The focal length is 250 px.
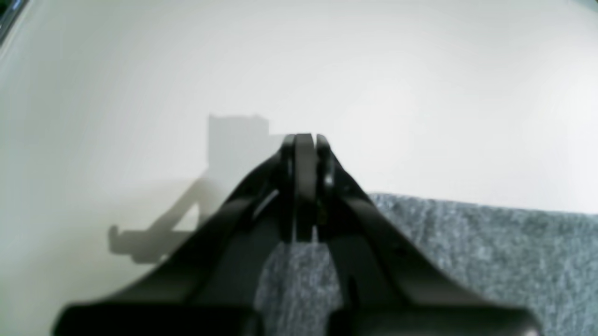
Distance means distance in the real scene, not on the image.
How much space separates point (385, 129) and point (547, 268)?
0.12 meters

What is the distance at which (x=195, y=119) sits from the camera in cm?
16.8

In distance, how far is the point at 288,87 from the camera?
169mm

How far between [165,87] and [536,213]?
0.24 m

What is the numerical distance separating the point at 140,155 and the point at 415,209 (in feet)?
0.58

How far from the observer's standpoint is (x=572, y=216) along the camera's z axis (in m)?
0.14

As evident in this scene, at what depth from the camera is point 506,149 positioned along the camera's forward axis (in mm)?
152

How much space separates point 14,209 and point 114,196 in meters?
0.07

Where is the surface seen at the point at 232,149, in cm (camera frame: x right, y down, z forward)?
(-4.6, -1.3, 16.2)

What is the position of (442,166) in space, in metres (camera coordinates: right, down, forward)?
(0.083, -0.002, 0.152)

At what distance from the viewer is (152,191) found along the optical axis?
6.27 inches

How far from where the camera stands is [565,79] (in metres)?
0.16

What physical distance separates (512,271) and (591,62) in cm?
15.0

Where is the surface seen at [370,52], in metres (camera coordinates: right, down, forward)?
(0.045, -0.080, 0.171)

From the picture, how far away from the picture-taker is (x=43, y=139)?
0.550 ft

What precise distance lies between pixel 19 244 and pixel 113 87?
0.12 metres

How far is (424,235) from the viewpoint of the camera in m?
0.15

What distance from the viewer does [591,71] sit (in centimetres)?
16.2
